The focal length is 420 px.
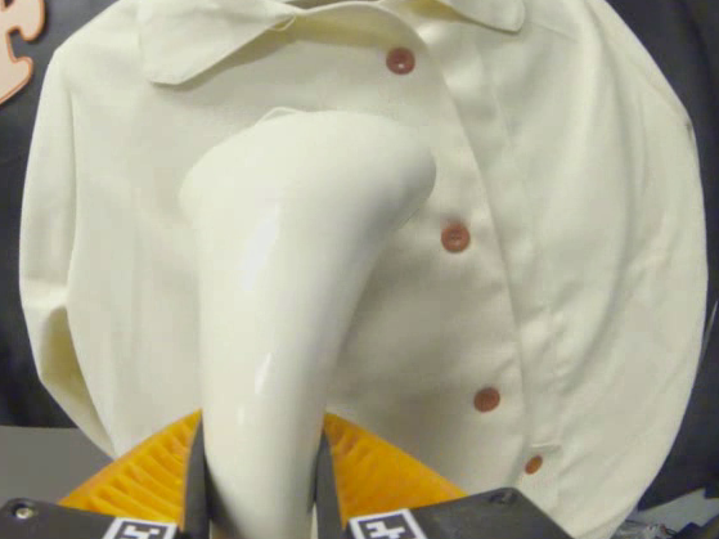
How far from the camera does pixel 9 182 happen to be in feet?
1.56

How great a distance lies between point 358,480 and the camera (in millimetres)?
97

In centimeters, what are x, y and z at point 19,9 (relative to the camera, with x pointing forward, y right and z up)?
(39.0, -53.4, 49.6)

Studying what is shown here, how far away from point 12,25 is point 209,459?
0.79 meters

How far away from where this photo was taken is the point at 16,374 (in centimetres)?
54.4

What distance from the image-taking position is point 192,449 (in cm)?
10.3

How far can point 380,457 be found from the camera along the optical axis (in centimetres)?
10.9

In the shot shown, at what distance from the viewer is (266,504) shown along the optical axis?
3.83 inches

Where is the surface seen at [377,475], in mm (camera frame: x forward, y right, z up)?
(100, 8, -62)

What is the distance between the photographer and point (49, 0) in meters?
0.40

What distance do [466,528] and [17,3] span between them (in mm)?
867

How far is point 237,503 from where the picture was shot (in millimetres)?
96
